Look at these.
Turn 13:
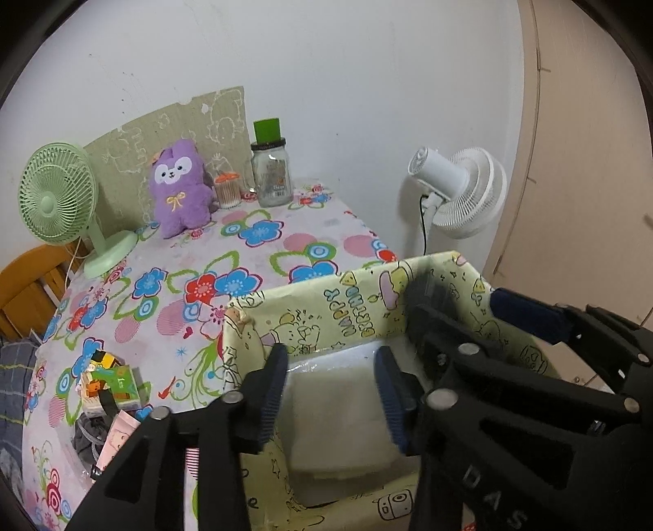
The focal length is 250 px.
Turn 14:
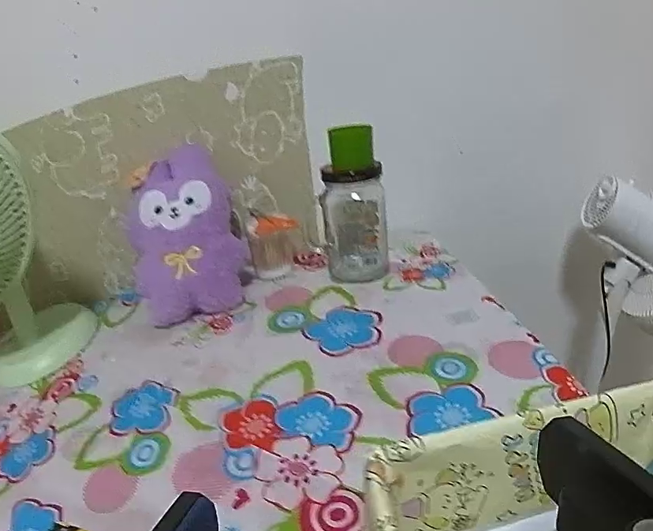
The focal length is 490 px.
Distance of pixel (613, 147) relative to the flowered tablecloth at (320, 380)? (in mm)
~684 millimeters

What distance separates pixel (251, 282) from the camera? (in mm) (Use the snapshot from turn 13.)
~330 millimeters

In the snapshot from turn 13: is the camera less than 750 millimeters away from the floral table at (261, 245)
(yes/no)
yes

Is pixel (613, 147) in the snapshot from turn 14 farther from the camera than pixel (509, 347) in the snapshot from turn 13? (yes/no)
yes

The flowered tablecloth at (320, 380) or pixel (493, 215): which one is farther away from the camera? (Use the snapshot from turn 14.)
pixel (493, 215)

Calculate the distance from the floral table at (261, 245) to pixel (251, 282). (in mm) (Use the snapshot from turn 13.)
~91 millimeters

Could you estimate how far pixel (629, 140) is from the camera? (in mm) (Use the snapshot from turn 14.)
~747 millimeters

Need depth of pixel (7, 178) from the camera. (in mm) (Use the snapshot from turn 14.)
~406 millimeters

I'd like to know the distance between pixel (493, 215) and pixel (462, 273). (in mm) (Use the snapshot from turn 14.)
~217 millimeters

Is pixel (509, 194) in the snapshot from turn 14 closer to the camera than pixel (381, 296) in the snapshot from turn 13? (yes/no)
no

